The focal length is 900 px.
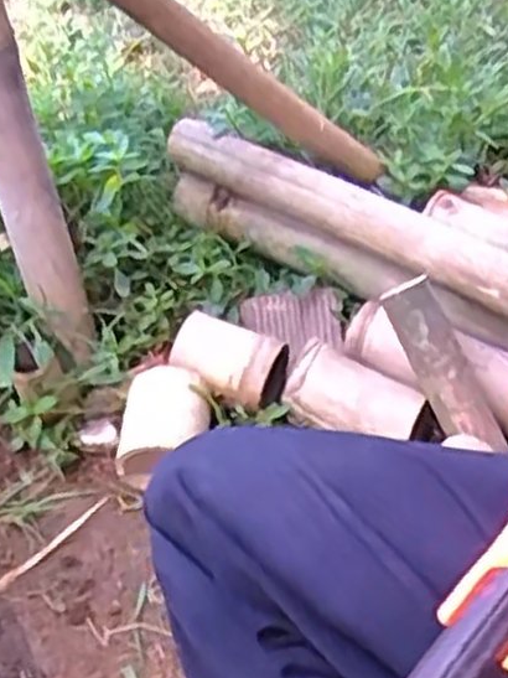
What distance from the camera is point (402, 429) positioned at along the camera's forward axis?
2.769ft

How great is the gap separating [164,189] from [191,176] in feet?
0.127

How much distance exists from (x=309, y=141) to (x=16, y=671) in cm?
60.1

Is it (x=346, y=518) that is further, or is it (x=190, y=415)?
(x=190, y=415)

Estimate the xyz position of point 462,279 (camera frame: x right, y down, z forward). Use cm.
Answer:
(19.6, -5.6, 84.9)

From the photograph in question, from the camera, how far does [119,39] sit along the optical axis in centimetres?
134.7

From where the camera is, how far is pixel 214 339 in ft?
2.969

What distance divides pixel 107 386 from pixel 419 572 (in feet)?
1.668

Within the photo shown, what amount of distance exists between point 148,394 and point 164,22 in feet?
1.125

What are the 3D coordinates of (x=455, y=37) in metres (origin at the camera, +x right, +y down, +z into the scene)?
(0.287, -0.428, 1.266)

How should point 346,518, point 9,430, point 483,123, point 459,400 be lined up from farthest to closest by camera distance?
point 483,123
point 9,430
point 459,400
point 346,518

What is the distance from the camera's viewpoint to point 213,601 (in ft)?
1.703

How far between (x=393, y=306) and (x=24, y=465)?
0.395 meters

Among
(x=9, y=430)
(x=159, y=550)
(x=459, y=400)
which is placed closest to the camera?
(x=159, y=550)

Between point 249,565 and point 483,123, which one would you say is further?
point 483,123

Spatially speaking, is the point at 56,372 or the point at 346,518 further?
the point at 56,372

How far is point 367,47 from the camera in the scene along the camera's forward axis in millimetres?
1275

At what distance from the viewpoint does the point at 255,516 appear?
0.516 meters

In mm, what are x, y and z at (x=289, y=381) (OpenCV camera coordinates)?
(34, 41, 887)

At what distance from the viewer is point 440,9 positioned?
1344 mm

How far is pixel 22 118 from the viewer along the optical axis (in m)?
0.799

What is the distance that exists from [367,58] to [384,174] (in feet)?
1.065

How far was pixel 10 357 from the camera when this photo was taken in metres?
0.844
